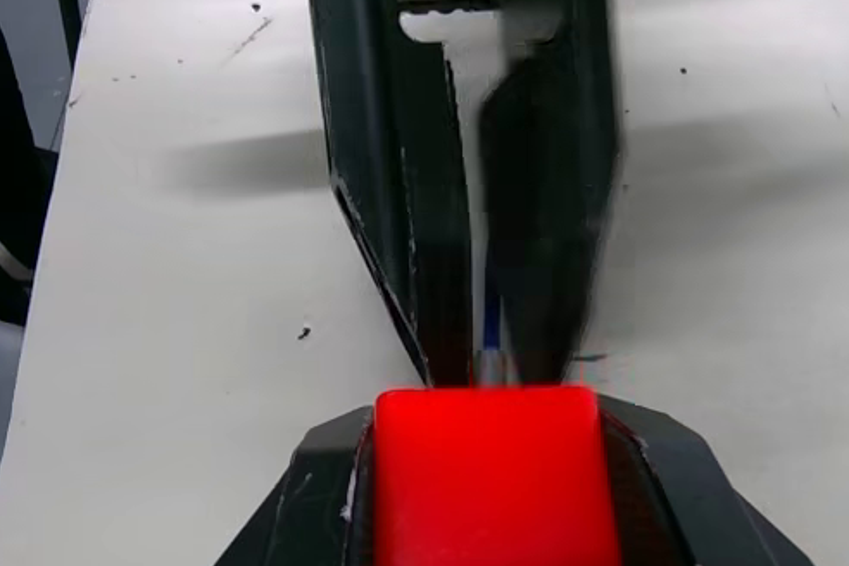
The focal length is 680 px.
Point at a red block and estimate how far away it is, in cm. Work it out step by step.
Location: (496, 537)
Opposite edges: (375, 518), (612, 515)
Apparent size = √((612 − 375)² + (518 − 515)²) = 237 px
True size ≈ 2.7 cm
Distance from the camera = focal length × true size ÷ apparent size = 680 × 2.7 ÷ 237 = 7.7 cm
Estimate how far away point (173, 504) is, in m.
0.111
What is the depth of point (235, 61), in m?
0.164
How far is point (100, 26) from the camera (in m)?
0.173
